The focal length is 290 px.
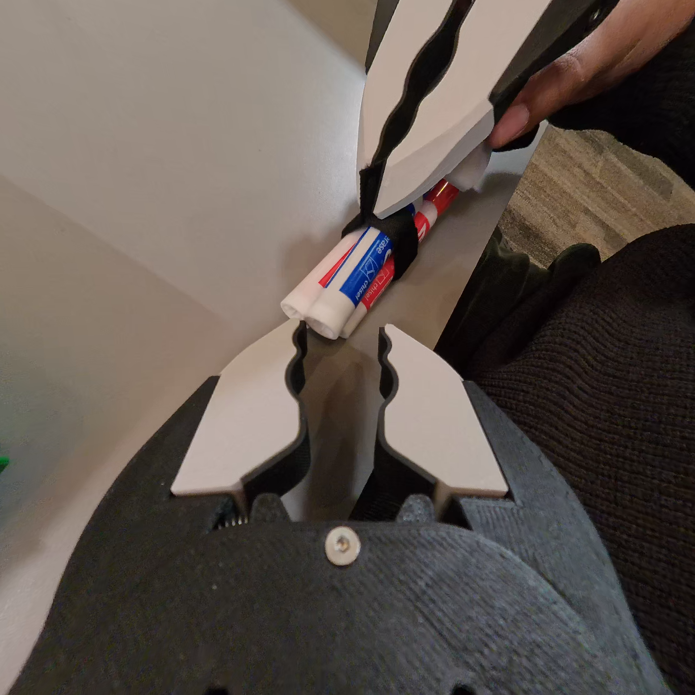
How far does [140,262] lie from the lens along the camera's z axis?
0.469 ft

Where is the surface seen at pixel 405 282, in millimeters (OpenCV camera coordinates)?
(37, -41, 184)

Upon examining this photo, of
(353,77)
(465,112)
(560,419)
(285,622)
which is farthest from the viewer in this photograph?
(353,77)

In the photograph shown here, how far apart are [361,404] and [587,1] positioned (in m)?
0.17

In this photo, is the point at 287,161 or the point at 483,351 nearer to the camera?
the point at 287,161

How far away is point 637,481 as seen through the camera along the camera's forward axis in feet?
0.48

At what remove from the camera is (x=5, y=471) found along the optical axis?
0.11m

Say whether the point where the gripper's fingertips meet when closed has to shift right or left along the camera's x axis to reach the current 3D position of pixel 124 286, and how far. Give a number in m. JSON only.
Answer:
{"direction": "left", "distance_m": 0.104}

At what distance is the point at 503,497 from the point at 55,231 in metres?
0.20

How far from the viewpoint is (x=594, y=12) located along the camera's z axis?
94mm

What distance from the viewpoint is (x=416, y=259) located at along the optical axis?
19.1 cm

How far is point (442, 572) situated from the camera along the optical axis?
47 mm

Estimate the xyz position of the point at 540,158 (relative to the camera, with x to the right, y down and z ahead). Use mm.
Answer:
(937, -917, 1417)

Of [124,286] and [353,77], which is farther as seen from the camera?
[353,77]

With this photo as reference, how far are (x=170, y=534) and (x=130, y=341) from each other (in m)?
0.11

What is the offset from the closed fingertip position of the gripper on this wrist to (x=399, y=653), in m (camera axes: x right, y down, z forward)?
(0.009, 0.050, -0.105)

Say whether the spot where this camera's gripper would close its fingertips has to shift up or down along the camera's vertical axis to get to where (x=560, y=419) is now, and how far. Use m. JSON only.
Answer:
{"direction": "down", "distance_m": 0.050}

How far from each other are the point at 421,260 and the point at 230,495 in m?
0.17

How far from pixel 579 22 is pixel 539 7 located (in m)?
0.01

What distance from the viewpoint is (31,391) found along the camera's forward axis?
0.392ft

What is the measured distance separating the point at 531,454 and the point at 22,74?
276mm

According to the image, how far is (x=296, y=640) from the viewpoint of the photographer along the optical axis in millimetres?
40

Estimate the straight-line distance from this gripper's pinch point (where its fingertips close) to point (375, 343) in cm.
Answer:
3.1

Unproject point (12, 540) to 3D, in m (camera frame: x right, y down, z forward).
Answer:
(-0.124, 0.072, 0.108)

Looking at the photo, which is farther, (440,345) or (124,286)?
(440,345)

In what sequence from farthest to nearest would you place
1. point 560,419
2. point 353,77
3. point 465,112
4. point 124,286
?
point 353,77
point 560,419
point 124,286
point 465,112

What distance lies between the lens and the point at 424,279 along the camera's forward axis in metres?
0.19
